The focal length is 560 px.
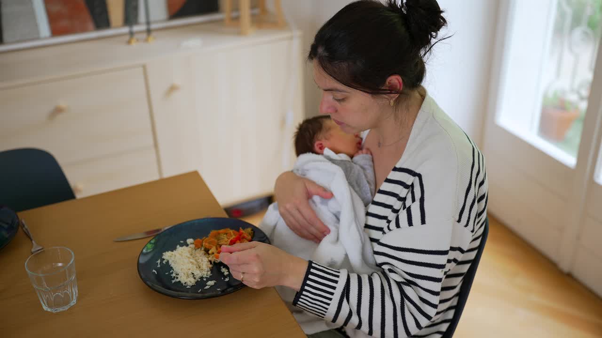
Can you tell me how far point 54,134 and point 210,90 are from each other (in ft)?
2.32

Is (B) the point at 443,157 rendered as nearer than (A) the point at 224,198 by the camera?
Yes

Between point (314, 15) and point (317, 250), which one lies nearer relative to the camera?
point (317, 250)

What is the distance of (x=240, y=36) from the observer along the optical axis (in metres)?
2.66

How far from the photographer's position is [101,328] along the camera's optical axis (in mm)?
1043

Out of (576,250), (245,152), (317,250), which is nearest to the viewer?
(317,250)

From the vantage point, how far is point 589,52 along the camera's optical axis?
2.24m

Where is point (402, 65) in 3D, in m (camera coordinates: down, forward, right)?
(-0.21, 1.14, 0.21)

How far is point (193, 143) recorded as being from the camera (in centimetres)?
268

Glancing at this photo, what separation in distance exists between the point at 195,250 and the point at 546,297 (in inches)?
64.1

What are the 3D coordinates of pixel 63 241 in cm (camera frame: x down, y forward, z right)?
(17, 132, -56)

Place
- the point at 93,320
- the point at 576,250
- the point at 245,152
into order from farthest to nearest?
1. the point at 245,152
2. the point at 576,250
3. the point at 93,320

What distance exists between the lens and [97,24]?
8.90 feet

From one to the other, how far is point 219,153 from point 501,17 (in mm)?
1467

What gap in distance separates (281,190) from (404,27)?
1.66 feet

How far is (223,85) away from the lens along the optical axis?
2625 mm

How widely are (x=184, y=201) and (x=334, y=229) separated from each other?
435 millimetres

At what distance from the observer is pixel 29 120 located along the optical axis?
235 centimetres

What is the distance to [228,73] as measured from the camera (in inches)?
103

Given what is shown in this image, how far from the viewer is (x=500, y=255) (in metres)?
2.51

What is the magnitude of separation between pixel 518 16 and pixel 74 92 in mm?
1963

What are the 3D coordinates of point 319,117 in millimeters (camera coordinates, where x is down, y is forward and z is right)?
(-151, 1621, 53)

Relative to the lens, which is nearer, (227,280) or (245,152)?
(227,280)
